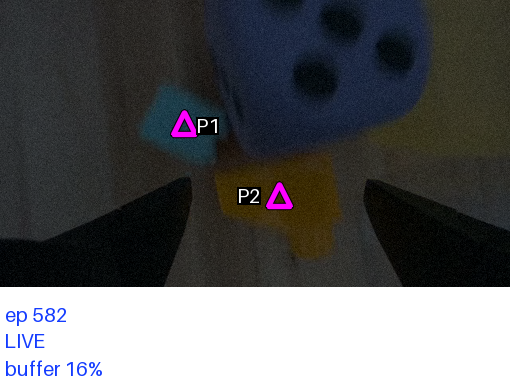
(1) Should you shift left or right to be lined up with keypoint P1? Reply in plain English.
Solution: Keypoint P1 lies to the gripper's left.
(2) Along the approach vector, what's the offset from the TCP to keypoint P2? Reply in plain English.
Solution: Along the tool axis, keypoint P2 sits beyond the tool tip by 2.4 cm.
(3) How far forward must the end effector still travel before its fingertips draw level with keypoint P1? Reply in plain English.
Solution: In the gripper's forward direction, the gap from the tips to keypoint P1 measures 4.2 cm.
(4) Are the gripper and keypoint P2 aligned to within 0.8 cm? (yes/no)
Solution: no
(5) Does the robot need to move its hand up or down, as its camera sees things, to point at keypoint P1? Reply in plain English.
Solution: Seen from the hand camera, aiming at keypoint P1 calls for a shift up.
